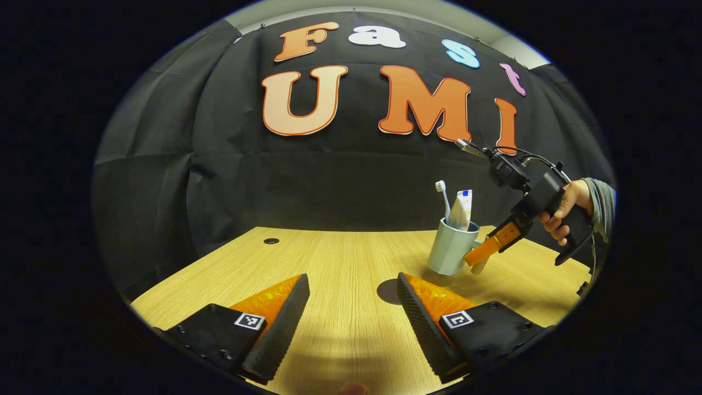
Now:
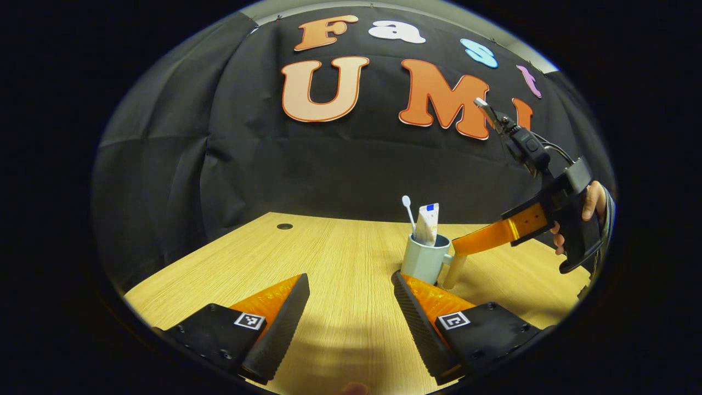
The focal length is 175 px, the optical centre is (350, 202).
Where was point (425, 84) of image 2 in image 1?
[405, 90]
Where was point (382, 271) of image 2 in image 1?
[367, 283]
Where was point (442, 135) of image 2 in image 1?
[423, 142]
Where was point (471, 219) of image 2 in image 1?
hidden
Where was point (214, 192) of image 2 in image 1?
[201, 208]
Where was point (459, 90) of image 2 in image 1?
[439, 95]
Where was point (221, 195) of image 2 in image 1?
[208, 211]
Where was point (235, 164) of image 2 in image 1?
[220, 180]
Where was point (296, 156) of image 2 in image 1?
[279, 170]
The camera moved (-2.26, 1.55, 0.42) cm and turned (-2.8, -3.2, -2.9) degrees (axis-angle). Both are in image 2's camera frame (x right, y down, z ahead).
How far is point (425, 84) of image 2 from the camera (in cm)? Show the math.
In image 1: (405, 90)
Lens distortion: too large to triangulate
Depth by eye ≈ 44.8 cm
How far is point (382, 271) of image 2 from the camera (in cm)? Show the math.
In image 1: (367, 283)
Lens distortion: too large to triangulate
Depth by eye ≈ 34.7 cm
